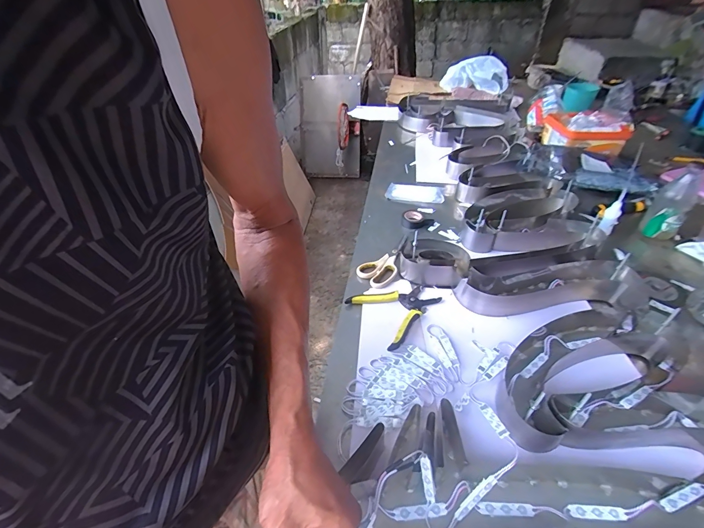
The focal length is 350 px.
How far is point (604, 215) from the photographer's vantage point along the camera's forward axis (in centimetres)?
81.7

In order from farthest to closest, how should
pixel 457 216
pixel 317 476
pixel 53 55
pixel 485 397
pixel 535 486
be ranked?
pixel 457 216 > pixel 485 397 > pixel 535 486 > pixel 317 476 > pixel 53 55

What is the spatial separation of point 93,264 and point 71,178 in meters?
0.042

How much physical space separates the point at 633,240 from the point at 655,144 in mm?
761

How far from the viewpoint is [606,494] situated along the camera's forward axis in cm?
40.0

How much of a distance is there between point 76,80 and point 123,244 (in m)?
0.072

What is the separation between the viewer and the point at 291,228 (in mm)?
378

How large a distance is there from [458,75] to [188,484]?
2.007 meters

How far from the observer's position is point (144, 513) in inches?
9.07

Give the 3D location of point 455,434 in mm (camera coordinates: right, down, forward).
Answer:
(130, 214, 433)

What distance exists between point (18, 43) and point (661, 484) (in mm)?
641

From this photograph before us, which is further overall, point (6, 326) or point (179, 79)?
point (179, 79)

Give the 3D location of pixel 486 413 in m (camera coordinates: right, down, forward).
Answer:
(0.176, 0.196, 0.455)

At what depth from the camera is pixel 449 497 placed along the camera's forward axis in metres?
0.401

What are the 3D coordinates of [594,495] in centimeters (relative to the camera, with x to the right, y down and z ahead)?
(28.0, 26.7, 40.0)

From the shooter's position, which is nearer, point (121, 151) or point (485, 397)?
point (121, 151)

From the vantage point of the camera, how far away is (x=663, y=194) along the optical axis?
761 mm

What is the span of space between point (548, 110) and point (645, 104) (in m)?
0.765

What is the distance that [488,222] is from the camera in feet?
2.499

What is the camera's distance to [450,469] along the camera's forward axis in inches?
16.72

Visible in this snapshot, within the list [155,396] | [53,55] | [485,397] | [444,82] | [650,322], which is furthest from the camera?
[444,82]

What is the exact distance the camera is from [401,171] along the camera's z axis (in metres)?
1.118

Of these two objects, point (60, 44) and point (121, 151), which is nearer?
point (60, 44)
